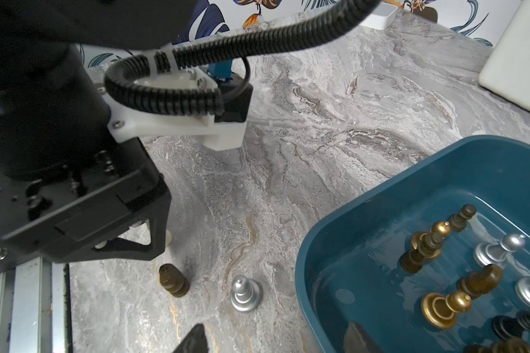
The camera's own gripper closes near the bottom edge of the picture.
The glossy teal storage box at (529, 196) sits 26.6 cm from the gripper's fingertips.
